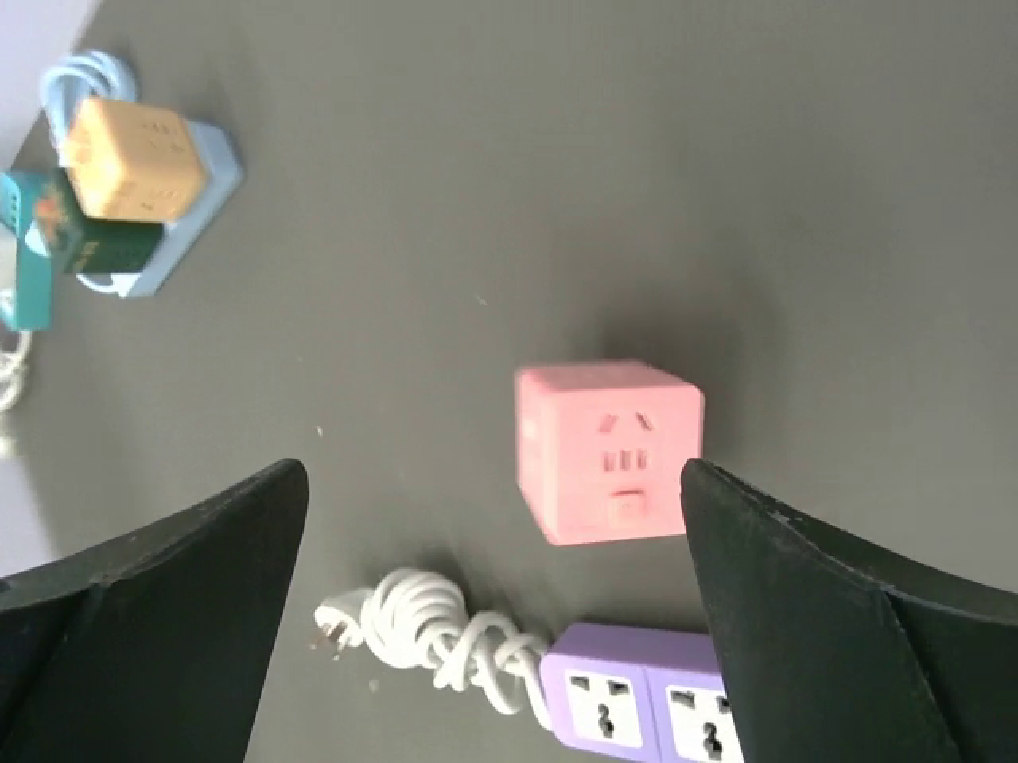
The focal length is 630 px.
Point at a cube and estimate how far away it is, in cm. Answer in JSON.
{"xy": [132, 159], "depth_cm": 37.6}
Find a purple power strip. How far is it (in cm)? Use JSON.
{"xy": [633, 692], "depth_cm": 28.4}
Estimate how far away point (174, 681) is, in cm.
8.8
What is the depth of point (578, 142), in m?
0.304
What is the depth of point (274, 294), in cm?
44.5
